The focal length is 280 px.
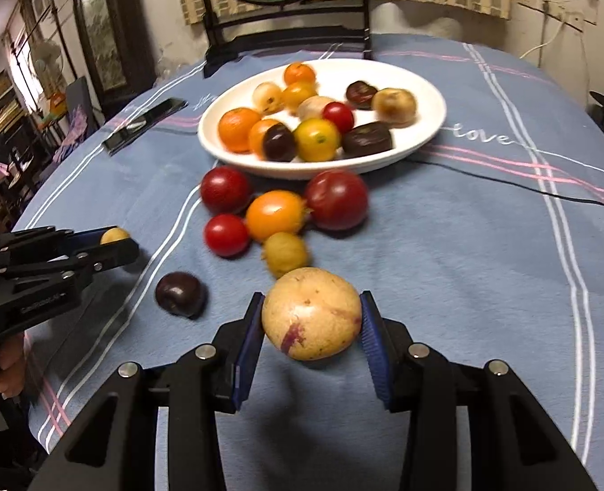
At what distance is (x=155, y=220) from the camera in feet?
0.711

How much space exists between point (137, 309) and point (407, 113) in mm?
283

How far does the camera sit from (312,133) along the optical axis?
19.0 centimetres

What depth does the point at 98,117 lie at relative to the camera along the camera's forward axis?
1.506 meters

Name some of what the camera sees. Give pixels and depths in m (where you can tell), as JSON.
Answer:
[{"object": "red tomato", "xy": [226, 234], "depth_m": 0.171}, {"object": "dark purple plum", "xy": [180, 294], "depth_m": 0.148}, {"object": "small yellow fruit", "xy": [285, 253], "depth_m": 0.149}, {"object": "black cable", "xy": [570, 199]}, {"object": "large pale yellow fruit", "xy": [312, 312], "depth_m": 0.095}, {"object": "white oval plate", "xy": [429, 116]}]

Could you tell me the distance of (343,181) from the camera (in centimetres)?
16.2

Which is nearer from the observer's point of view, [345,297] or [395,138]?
[345,297]

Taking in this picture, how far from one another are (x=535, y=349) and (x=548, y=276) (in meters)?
0.055

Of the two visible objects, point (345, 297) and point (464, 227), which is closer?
point (345, 297)

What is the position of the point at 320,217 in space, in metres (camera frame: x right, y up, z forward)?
(0.011, 0.017, 0.167)

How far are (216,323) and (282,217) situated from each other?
76mm

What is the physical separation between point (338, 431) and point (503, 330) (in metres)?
0.105

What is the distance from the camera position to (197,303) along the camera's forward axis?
5.96 inches

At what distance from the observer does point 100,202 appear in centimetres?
25.6

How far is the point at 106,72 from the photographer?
1.147m

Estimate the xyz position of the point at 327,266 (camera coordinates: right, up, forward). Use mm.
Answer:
(15, -13, 167)

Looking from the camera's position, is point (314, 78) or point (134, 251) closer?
point (134, 251)

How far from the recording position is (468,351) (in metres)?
0.119
